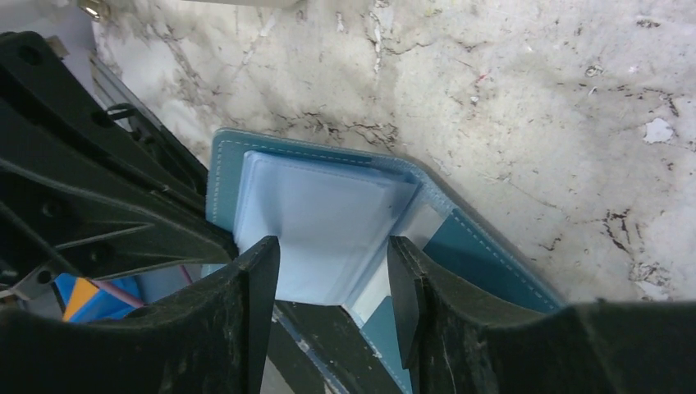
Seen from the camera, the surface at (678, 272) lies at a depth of 9.6 centimeters.
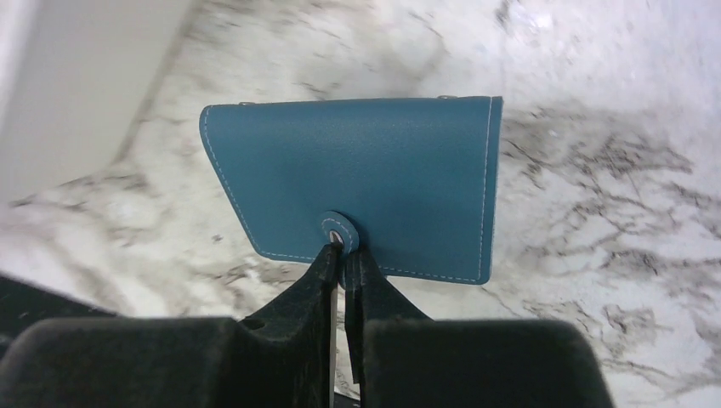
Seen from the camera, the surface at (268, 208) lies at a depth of 14.7 centimeters.
